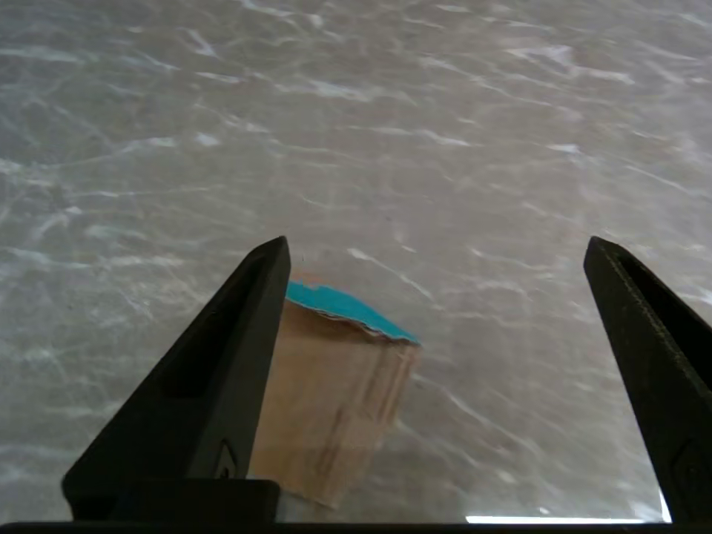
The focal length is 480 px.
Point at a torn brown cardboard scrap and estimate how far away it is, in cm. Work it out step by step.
Location: (346, 354)
Edges: (291, 491), (360, 303)
Size in pixels = √((360 − 291)² + (491 − 303)²) = 200 px
True size ≈ 7.6 cm
Depth = focal length × true size / size in pixels = 480 × 7.6 / 200 = 18.2 cm
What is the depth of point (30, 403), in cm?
17.2
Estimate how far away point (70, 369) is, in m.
0.179
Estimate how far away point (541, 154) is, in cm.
24.4
